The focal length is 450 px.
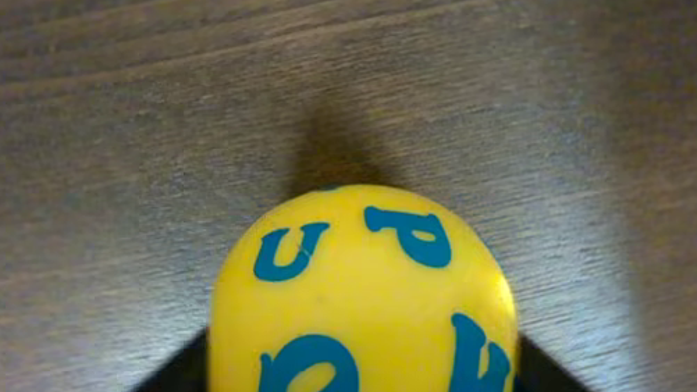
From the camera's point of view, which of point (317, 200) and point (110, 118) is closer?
point (317, 200)

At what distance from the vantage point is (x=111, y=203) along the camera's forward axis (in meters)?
0.123

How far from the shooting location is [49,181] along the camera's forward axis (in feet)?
0.400

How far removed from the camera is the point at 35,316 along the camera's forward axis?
13.4 centimetres

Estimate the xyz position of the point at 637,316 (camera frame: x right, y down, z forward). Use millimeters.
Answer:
(84, 35, 128)

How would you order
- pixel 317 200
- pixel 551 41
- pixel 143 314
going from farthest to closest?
1. pixel 143 314
2. pixel 551 41
3. pixel 317 200

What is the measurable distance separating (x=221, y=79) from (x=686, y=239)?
0.131 metres

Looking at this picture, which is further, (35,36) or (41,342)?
(41,342)

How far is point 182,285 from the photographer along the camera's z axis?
13.0 centimetres

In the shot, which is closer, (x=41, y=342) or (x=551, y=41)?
(x=551, y=41)

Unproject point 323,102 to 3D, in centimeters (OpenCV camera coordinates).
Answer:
(-0.6, -2.4, 11.3)

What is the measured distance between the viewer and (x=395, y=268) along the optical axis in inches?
2.67

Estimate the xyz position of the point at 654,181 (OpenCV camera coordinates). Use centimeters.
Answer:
(8.1, -0.4, 11.6)

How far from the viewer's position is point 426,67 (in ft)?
0.360

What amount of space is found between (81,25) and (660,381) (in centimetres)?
18.9

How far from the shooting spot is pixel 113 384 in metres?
0.141

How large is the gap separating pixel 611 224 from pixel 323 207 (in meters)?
0.087

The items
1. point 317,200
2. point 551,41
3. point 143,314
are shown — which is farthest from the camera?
point 143,314

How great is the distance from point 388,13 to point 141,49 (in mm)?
61

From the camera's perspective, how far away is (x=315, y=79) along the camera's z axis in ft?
0.366

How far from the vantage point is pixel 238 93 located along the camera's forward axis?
0.371 feet

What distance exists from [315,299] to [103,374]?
4.22 inches
